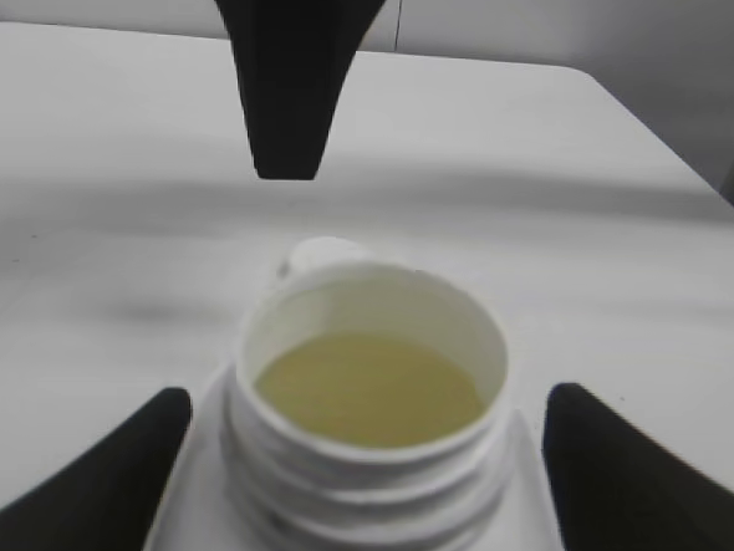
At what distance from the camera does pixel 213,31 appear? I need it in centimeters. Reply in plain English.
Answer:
The camera is separated from pixel 213,31 by 58.9 cm.
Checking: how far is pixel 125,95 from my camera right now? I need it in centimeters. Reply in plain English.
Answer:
The estimated depth of pixel 125,95 from the camera is 43.9 cm.
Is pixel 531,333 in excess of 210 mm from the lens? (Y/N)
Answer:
Y.
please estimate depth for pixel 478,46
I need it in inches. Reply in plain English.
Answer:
Pixel 478,46 sits 23.9 in from the camera.
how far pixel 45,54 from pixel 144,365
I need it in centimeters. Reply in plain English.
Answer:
A string stretched from pixel 45,54 to pixel 144,365 would measure 38.7 cm.
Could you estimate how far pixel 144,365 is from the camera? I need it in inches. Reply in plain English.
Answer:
The camera is separated from pixel 144,365 by 9.0 in.
